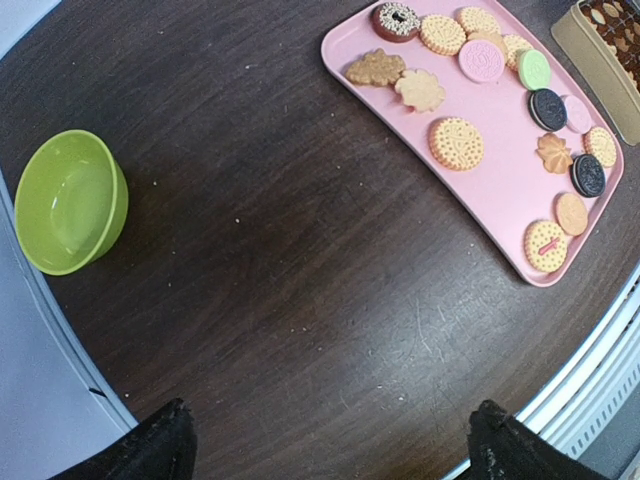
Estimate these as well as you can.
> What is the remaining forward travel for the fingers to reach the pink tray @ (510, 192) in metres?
0.208
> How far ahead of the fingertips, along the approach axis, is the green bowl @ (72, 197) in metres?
0.170
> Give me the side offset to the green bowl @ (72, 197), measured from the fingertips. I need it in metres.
0.231 left
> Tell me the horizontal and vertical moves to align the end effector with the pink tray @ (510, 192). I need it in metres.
0.161 right; 0.023 up
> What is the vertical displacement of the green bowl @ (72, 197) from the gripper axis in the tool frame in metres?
0.032 up
